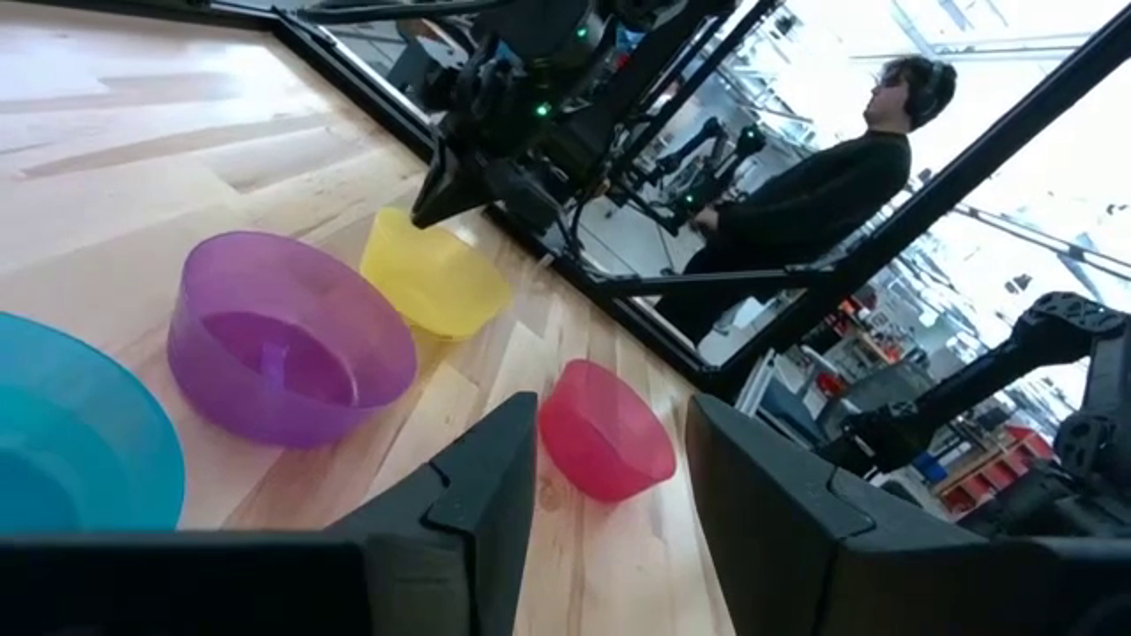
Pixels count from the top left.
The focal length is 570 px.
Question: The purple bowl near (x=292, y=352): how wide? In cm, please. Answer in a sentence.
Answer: To fit around the purple bowl near (x=292, y=352), the fingers should spread 11.3 cm.

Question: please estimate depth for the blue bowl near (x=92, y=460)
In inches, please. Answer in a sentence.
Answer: Seen from the camera, the blue bowl near (x=92, y=460) lies at a depth of 7.8 in.

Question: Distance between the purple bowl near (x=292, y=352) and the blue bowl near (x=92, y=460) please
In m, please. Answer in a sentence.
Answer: The straight-line distance between the purple bowl near (x=292, y=352) and the blue bowl near (x=92, y=460) is 0.126 m.

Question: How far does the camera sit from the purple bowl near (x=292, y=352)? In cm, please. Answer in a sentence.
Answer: The camera is separated from the purple bowl near (x=292, y=352) by 32.0 cm.

